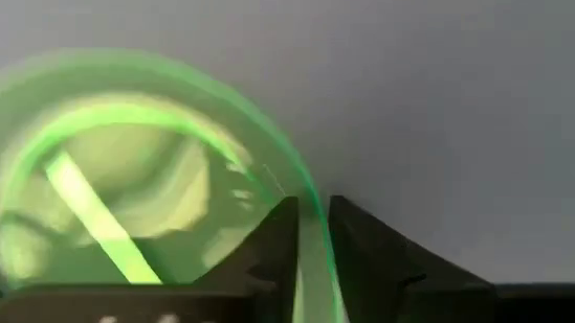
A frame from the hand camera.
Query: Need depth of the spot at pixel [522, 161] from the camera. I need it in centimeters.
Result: Roughly 8.7 centimeters.
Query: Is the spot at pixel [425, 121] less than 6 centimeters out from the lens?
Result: No
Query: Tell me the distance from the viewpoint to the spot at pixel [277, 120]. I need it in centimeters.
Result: Approximately 10.1 centimeters.
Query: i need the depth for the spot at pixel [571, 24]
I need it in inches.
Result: Around 3.0 inches.
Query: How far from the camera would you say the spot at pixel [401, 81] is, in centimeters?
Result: 8.9 centimeters, roughly.
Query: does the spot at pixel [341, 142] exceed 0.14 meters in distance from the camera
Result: No
